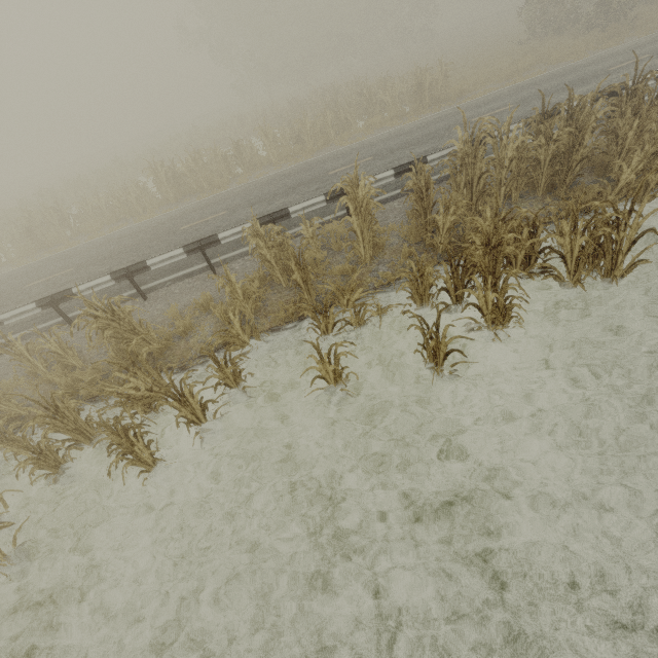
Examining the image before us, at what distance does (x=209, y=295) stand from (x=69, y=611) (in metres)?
5.63

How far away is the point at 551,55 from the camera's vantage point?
1758 centimetres

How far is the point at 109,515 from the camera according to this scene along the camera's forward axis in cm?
529

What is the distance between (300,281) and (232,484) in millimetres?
3660

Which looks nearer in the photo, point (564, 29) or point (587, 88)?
point (587, 88)

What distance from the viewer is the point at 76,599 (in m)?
4.46

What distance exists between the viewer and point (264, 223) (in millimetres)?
8891

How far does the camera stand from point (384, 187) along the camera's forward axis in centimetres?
1005

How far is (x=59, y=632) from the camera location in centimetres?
422

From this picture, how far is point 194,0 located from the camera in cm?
3384

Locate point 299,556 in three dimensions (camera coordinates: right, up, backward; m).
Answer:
(-0.37, -2.87, -4.15)

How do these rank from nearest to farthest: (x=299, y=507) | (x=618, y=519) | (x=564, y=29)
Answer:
(x=618, y=519) < (x=299, y=507) < (x=564, y=29)

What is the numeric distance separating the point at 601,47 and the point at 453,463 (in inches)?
944

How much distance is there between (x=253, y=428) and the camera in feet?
19.1

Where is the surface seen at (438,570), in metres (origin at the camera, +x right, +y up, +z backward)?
(1.23, -2.70, -3.69)

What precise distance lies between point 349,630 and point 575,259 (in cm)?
600

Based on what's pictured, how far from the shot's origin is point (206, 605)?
4023 millimetres

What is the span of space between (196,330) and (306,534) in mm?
4723

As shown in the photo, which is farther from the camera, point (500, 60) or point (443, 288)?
point (500, 60)

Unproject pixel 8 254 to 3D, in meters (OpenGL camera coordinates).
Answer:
(-16.09, 3.75, -16.53)

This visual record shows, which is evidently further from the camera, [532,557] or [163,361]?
[163,361]

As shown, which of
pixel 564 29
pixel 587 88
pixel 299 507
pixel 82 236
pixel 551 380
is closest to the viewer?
pixel 299 507
